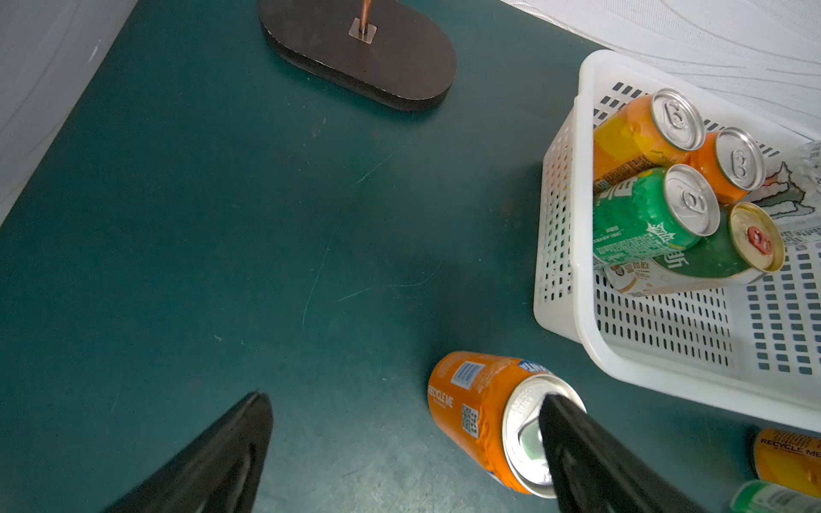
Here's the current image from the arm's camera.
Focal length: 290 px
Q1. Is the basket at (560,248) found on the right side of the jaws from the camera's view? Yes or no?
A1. yes

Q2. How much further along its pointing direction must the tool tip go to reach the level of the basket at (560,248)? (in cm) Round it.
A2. 16 cm

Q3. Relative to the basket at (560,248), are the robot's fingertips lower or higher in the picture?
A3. lower

